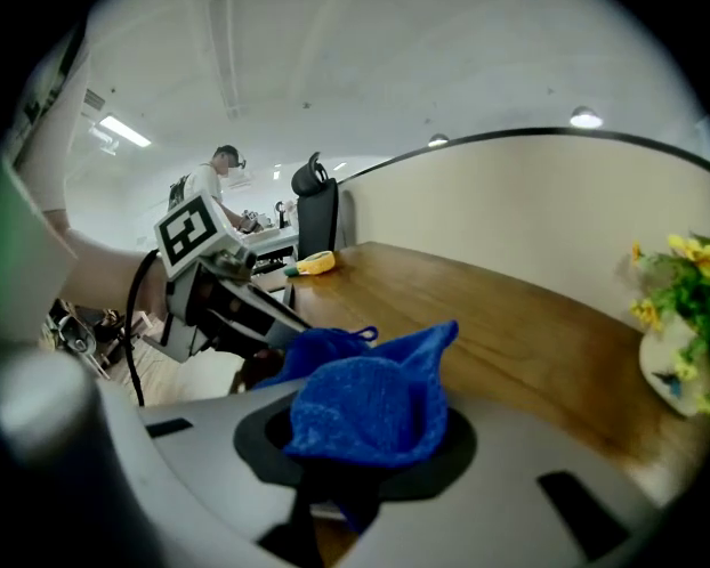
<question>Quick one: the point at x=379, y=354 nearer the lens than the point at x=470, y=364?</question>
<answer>Yes</answer>
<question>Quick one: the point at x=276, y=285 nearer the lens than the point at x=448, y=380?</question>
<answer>No</answer>
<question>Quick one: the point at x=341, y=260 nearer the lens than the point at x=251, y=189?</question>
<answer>Yes</answer>
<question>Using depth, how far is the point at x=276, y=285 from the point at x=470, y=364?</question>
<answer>416 millimetres</answer>
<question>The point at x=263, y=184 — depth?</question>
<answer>3990 millimetres</answer>
